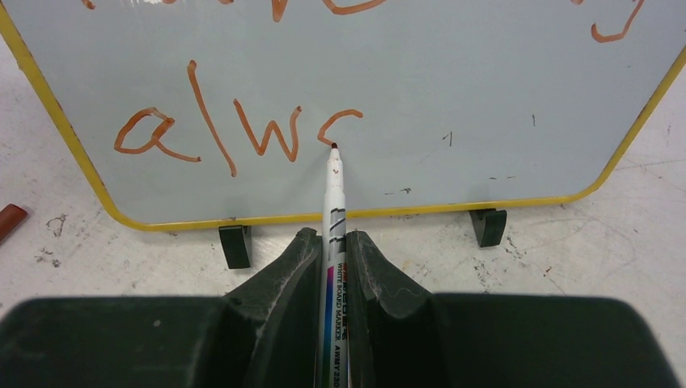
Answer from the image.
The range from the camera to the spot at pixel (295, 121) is 0.166 m.
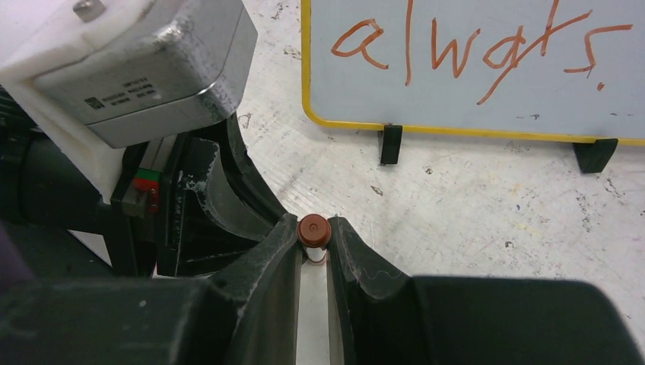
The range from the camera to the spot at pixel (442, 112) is 0.238 m.
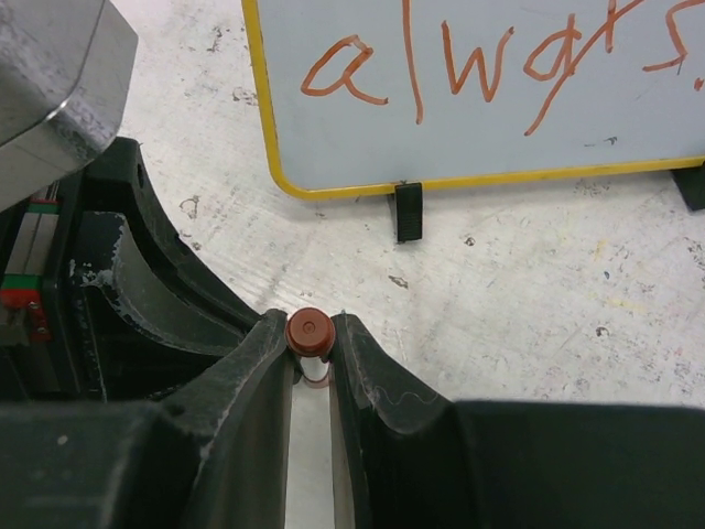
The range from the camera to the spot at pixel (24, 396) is 0.120 m.
